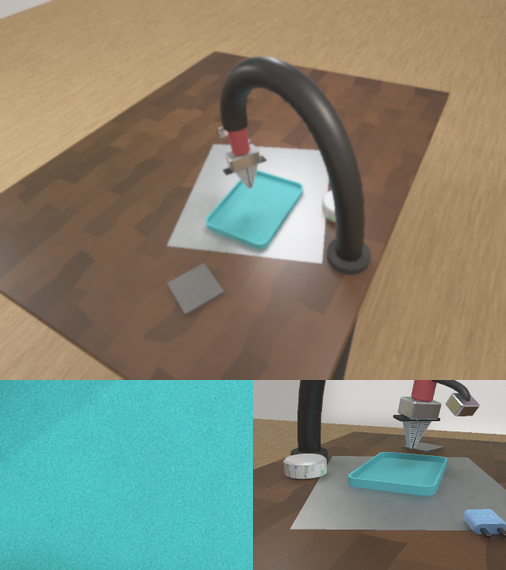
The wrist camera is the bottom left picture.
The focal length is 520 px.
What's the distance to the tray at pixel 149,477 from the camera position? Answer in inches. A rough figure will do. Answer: 7 in
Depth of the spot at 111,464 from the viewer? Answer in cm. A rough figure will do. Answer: 17 cm
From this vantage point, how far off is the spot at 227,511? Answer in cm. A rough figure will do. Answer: 18 cm
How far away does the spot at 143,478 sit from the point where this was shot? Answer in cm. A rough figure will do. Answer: 17 cm
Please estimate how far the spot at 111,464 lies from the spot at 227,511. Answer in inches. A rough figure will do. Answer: 2 in
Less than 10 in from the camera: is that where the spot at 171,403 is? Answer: yep
